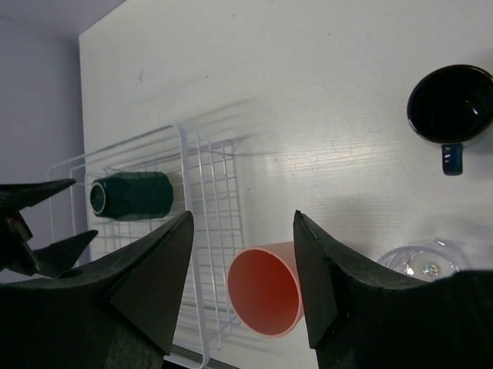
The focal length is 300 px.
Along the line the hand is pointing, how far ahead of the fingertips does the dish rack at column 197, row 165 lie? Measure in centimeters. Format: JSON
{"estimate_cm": 27.2}

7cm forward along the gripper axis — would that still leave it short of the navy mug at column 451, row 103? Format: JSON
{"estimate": true}

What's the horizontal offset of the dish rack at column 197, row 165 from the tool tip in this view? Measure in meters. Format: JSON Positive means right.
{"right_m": -0.091}

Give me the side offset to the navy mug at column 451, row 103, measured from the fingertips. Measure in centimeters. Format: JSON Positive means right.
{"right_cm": 20.0}

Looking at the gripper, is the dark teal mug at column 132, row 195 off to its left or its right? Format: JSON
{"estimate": "left"}

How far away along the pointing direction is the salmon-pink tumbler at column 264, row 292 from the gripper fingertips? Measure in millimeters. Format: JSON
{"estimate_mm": 41}

